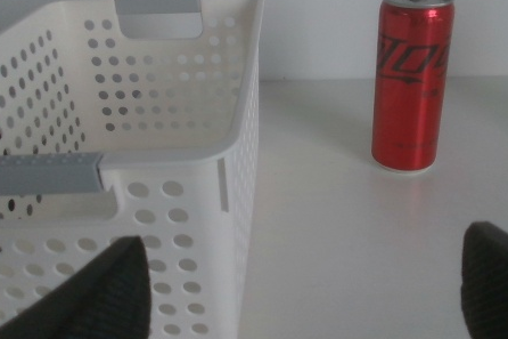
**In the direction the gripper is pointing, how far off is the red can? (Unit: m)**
about 0.290 metres

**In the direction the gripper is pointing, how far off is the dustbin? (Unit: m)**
about 0.363 metres

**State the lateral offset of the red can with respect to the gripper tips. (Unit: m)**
right: 0.088 metres

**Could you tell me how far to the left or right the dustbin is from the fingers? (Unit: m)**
left: 0.131 metres

